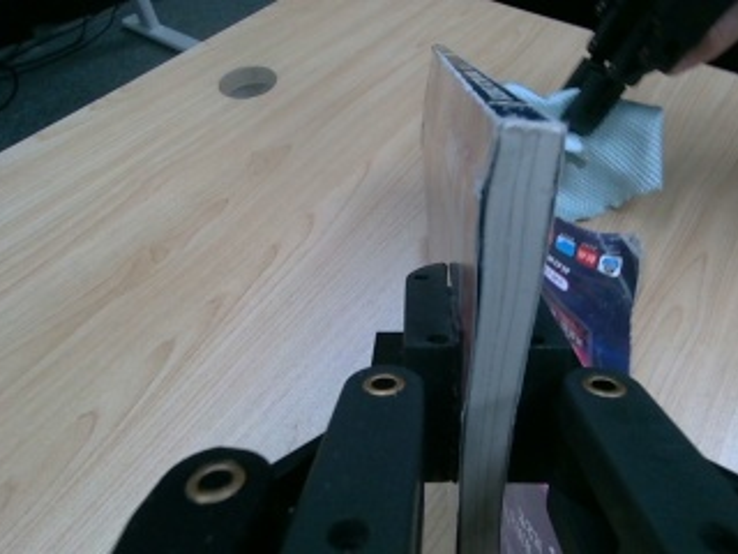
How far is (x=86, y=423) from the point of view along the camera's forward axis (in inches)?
10.38

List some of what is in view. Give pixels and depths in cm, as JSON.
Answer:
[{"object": "book", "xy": [496, 231], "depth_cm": 5.9}]

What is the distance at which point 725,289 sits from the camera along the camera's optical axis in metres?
0.28

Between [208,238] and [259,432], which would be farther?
[208,238]

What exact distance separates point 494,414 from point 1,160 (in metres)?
0.45

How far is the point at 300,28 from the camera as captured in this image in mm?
495

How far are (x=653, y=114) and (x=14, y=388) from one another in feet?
1.28

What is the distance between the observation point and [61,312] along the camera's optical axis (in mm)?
307

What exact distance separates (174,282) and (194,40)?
165.8 centimetres

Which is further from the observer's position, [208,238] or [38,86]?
[38,86]

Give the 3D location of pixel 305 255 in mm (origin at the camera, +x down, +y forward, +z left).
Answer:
(-14, 320, 39)

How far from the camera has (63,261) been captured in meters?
0.33

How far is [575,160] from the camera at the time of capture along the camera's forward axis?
0.31 metres

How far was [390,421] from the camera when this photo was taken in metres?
0.07

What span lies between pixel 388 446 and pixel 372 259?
25.5 centimetres

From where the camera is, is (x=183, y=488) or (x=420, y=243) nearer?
(x=183, y=488)

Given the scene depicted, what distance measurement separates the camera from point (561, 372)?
76 mm

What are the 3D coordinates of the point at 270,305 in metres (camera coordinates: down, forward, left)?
(0.017, 0.299, 0.056)
